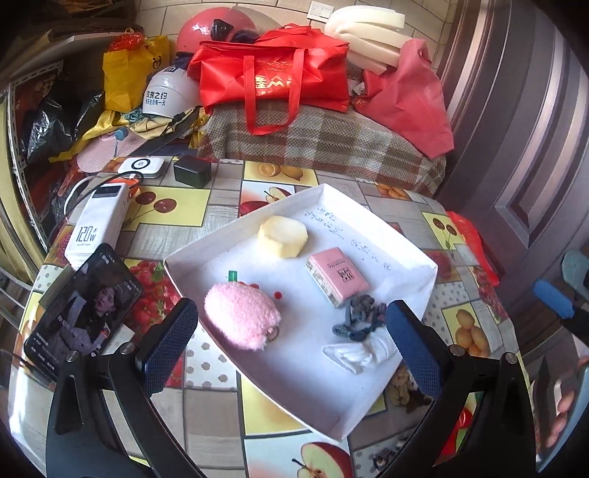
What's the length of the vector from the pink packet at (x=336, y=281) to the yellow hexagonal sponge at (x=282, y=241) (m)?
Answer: Around 0.086 m.
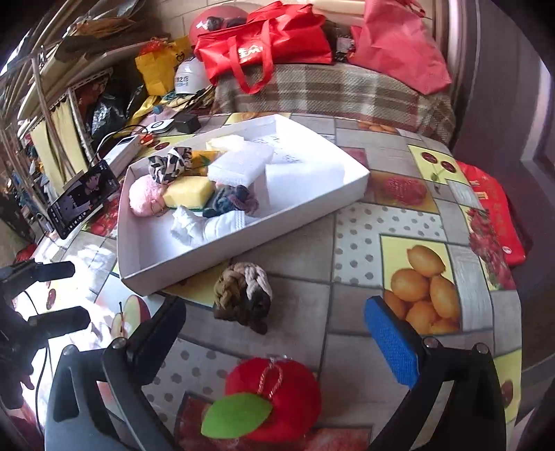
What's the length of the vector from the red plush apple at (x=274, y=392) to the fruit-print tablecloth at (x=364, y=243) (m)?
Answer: Around 0.177 m.
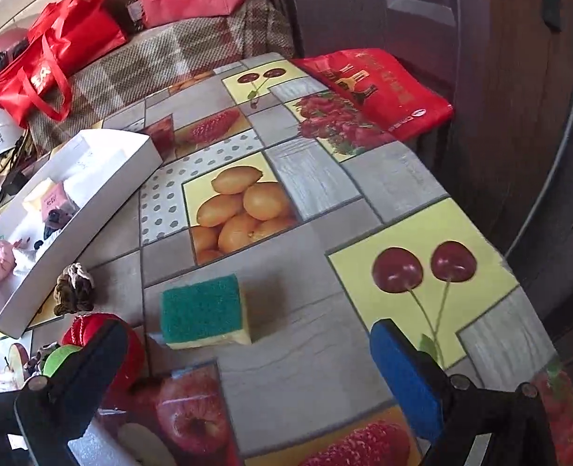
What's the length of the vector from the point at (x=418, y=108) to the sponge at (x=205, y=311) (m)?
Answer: Around 0.526 m.
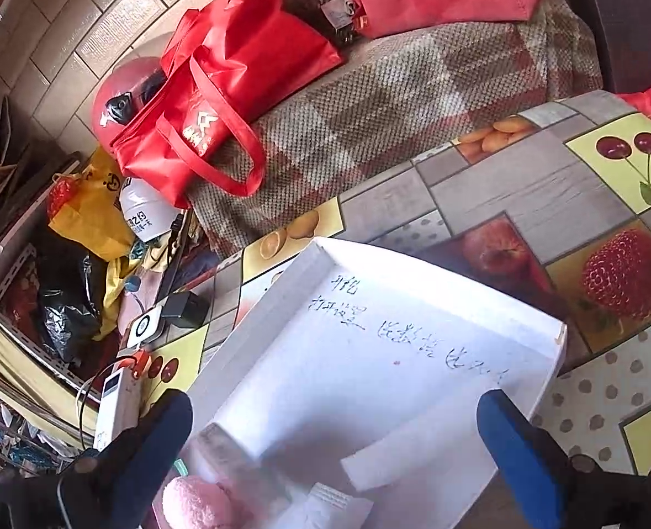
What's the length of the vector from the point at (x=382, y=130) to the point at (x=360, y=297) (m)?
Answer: Around 0.288 m.
